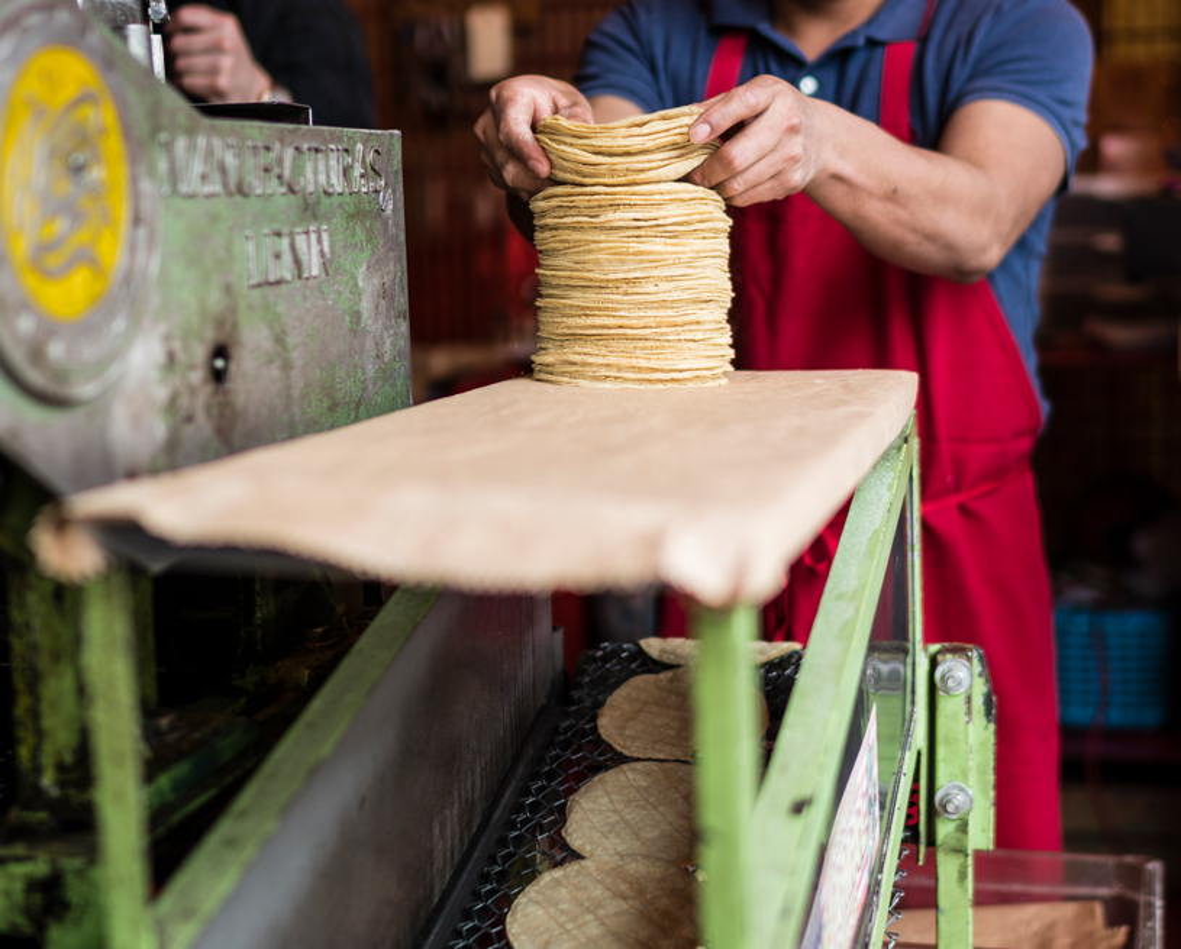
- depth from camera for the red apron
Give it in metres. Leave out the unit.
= 1.56
